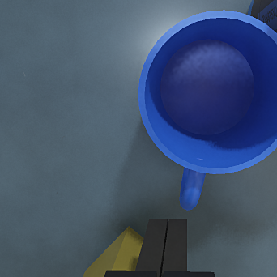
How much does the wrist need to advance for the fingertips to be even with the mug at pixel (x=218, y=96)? 2.7 in
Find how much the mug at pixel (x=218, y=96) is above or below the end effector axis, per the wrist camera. 2.8 in up
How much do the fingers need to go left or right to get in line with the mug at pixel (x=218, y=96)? 1.3 in right
